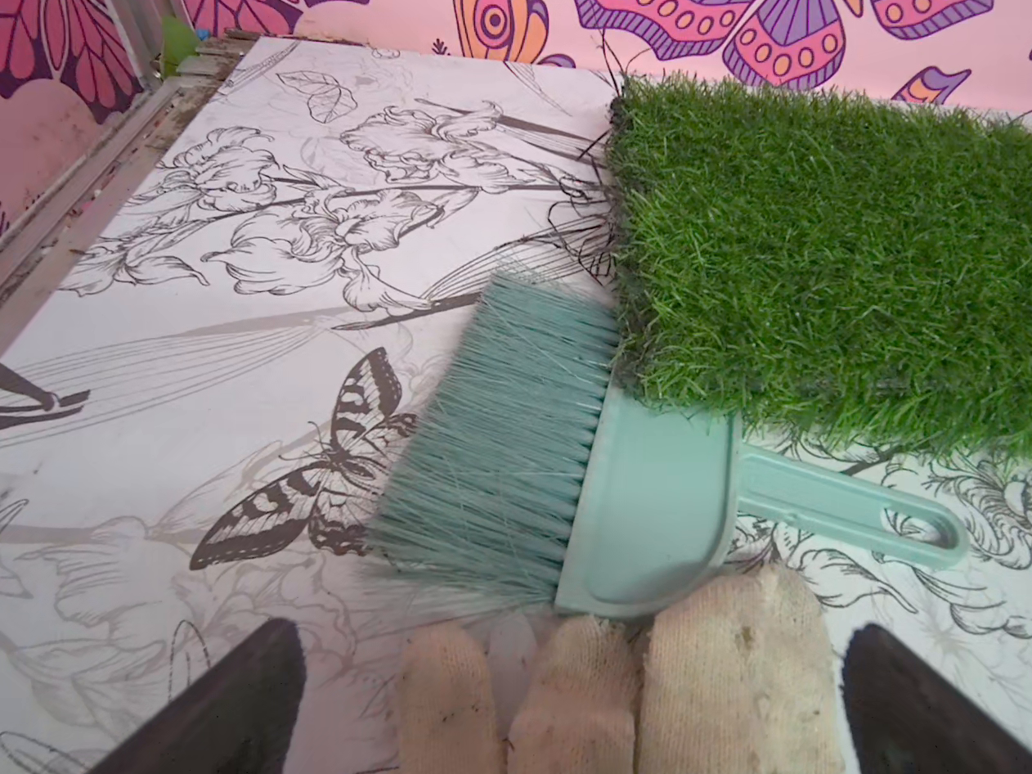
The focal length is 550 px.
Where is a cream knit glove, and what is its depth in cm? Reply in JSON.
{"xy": [572, 734], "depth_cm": 13.3}
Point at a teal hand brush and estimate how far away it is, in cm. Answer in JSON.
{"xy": [566, 496], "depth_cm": 18.5}
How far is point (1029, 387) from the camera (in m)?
0.203
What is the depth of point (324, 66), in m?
0.369
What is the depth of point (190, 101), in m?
0.345
